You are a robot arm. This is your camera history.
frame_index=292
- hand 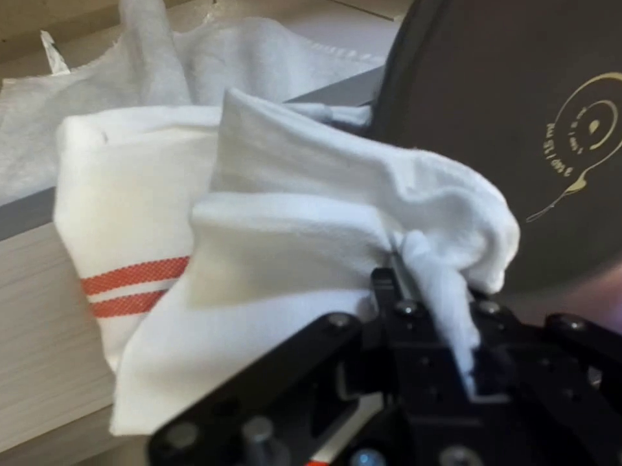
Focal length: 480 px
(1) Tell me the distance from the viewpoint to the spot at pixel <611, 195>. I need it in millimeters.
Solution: 285mm.
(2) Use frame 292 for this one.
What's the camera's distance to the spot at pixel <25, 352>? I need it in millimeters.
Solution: 232mm.
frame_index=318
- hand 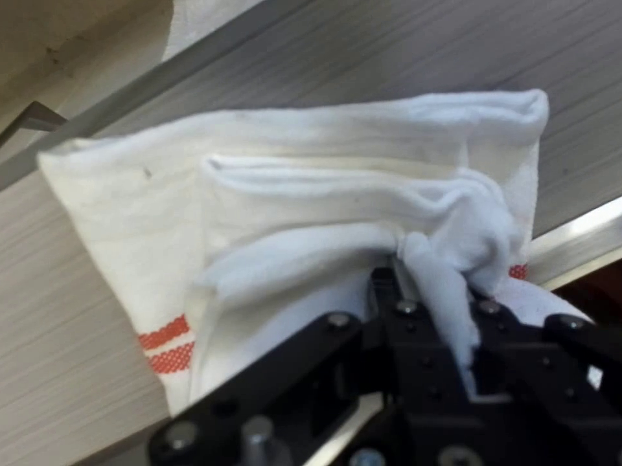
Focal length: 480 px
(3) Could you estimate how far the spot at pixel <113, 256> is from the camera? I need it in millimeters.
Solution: 152mm.
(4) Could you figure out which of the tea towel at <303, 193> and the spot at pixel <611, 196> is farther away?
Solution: The spot at pixel <611, 196>.
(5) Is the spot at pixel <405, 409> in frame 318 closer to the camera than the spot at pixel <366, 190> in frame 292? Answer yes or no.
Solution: Yes.
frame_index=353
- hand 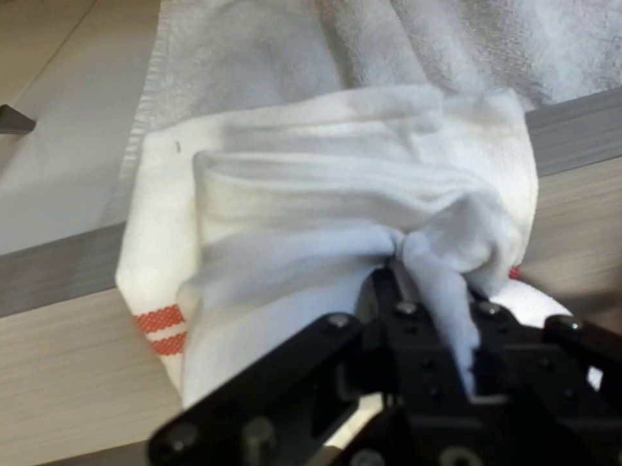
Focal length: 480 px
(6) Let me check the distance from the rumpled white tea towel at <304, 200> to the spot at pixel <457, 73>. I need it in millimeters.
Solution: 152mm.
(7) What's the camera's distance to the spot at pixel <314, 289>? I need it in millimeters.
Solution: 151mm.
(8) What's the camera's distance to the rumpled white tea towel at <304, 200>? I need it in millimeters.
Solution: 159mm.
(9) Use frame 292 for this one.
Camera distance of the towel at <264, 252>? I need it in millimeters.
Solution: 168mm.
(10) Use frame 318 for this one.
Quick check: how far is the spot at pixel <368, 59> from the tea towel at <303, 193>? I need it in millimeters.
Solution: 43mm.
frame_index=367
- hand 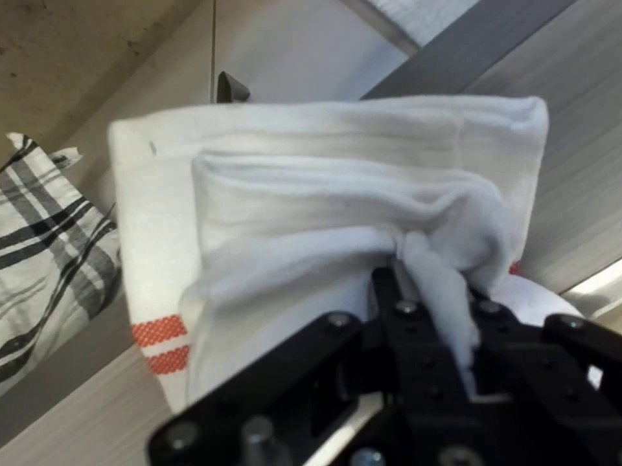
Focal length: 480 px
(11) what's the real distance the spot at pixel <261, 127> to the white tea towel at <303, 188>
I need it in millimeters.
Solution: 23mm.
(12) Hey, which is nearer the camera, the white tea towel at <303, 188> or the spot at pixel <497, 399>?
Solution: The spot at pixel <497, 399>.
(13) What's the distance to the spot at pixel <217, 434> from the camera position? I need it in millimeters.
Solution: 87mm.
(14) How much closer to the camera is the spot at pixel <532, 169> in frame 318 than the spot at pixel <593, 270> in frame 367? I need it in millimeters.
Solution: 45mm.
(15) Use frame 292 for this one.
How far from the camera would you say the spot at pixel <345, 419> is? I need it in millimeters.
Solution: 122mm.
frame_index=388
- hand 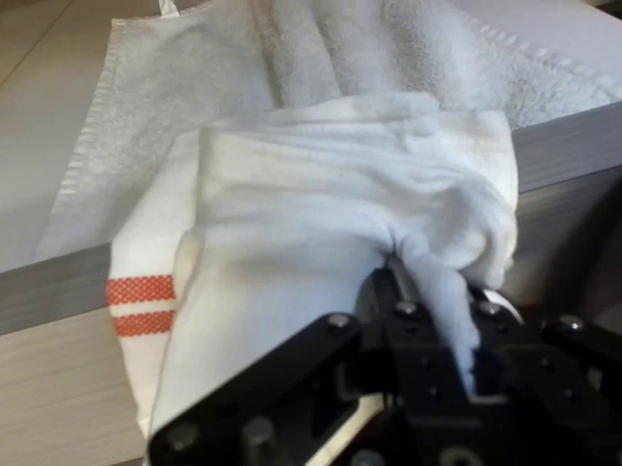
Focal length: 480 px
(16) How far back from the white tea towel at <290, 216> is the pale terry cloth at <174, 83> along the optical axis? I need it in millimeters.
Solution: 235mm.
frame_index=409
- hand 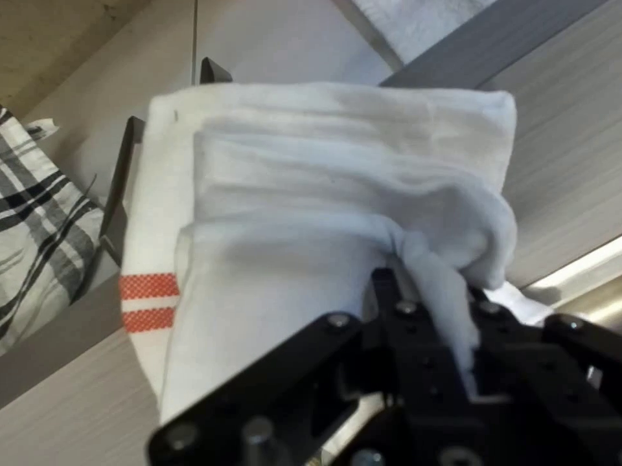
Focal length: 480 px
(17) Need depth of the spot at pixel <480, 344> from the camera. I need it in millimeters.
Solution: 113mm.
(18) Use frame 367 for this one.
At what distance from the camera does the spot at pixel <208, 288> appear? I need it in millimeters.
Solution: 157mm.
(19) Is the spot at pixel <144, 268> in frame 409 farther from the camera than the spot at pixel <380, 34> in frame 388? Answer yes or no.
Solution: No.
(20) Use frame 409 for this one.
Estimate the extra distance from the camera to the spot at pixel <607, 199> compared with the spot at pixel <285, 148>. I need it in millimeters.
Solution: 33mm.
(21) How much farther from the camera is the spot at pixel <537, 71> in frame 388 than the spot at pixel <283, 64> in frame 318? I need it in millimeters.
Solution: 131mm.
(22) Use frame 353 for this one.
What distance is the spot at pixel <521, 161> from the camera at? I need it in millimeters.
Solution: 155mm.
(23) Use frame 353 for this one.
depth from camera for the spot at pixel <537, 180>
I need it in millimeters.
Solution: 156mm.
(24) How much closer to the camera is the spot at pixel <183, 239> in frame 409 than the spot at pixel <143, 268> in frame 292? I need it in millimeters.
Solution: 28mm.
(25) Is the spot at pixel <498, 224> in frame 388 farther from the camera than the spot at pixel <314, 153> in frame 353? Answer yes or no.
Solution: No.
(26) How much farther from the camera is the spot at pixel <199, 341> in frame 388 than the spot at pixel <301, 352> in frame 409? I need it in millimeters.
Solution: 42mm.
